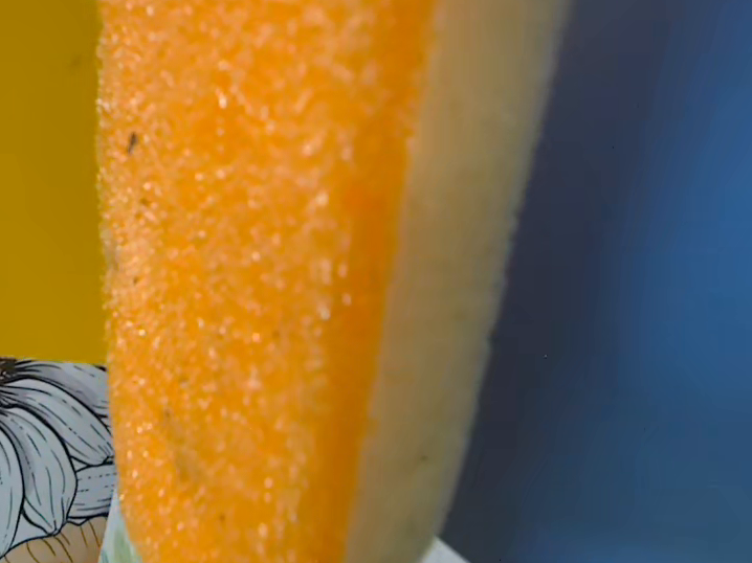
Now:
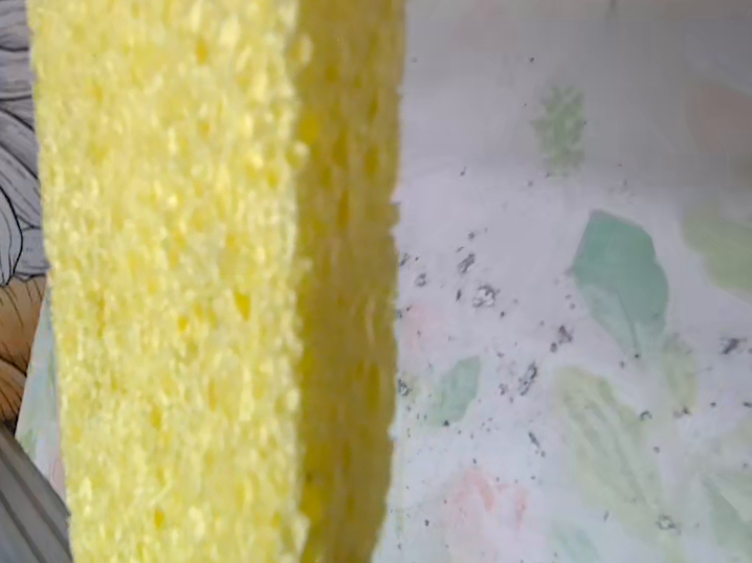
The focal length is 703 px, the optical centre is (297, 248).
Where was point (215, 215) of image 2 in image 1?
moved
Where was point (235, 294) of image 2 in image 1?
moved
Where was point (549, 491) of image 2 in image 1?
out of view
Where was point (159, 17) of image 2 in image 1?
moved
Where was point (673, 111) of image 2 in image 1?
out of view
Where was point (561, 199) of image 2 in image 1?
out of view
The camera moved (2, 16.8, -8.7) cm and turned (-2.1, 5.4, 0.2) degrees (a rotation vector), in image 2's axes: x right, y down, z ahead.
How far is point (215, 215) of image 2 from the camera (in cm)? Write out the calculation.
Same point in image 1: it moved, so can't triangulate
Depth by eye ≈ 8.7 cm
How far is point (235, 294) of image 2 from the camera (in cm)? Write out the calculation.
Same point in image 1: it moved, so can't triangulate
Depth by eye ≈ 8.5 cm
